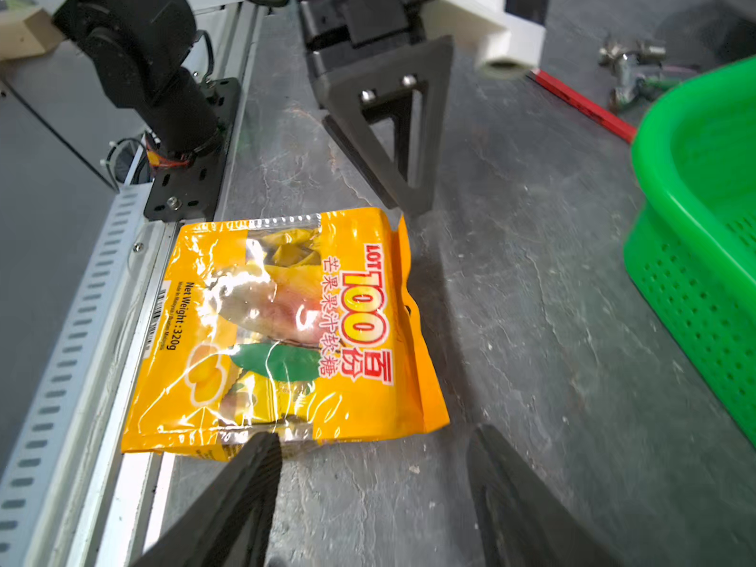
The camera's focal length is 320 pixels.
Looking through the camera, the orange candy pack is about 7 inches away.
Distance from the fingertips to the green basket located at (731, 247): 6 inches.
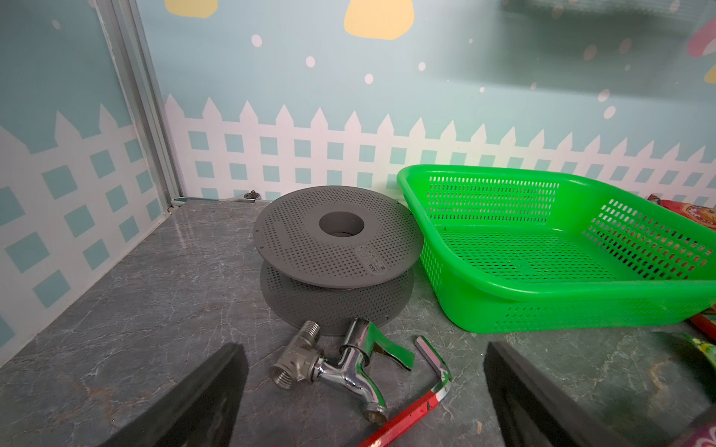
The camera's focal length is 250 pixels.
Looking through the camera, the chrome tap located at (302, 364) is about 8 inches away.
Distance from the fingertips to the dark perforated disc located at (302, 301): 8 inches.
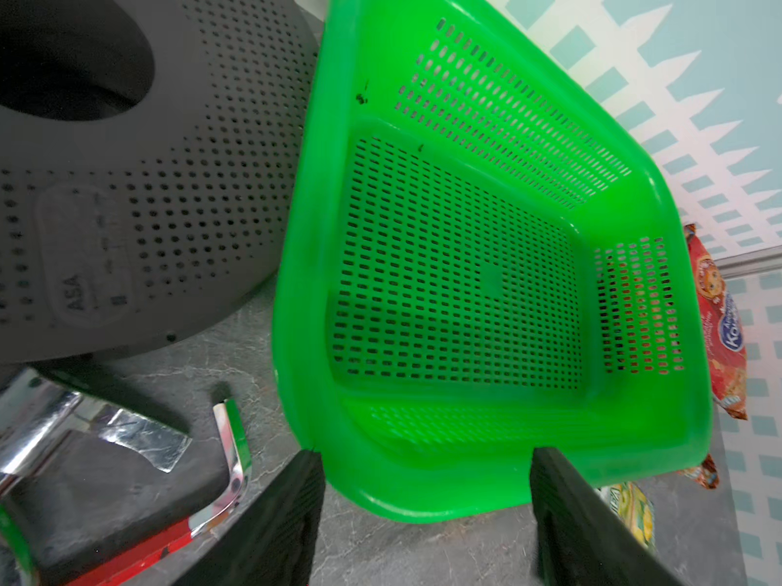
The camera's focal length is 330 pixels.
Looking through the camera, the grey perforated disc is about 4 inches away.
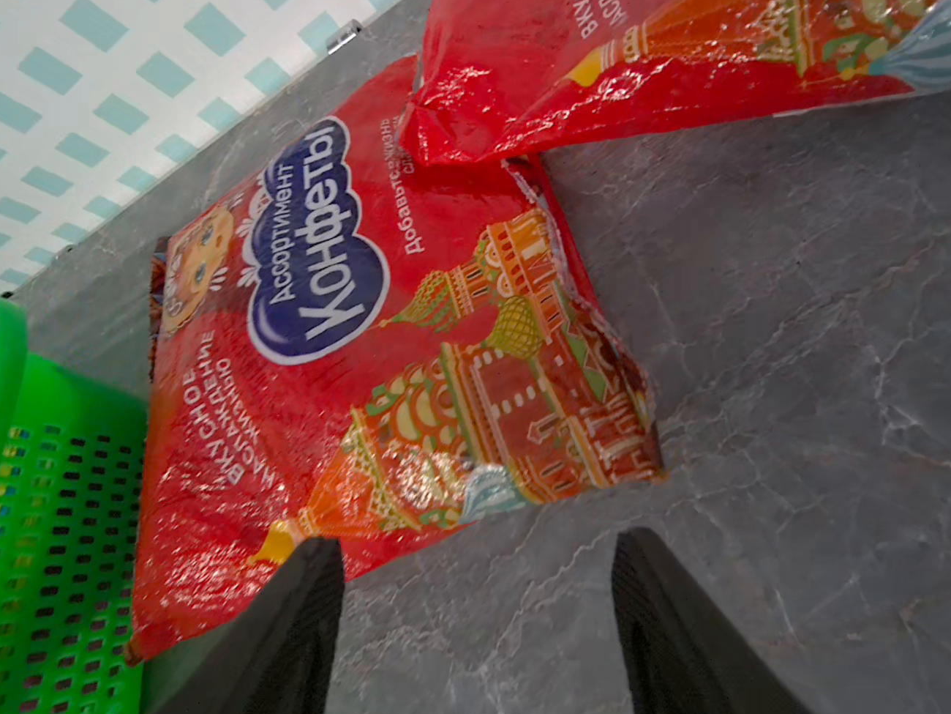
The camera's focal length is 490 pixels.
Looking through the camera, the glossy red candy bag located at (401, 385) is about 7 inches away.
